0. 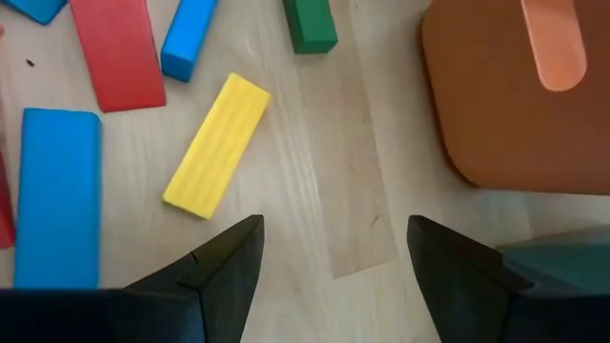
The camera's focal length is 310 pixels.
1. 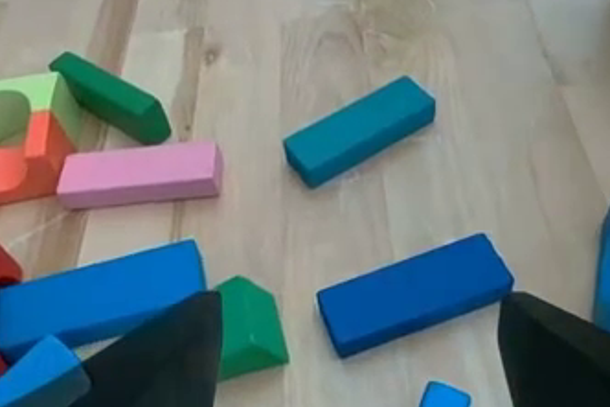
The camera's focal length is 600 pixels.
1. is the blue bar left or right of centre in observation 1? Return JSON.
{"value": "right"}
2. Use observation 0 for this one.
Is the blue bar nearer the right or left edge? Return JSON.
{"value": "left"}
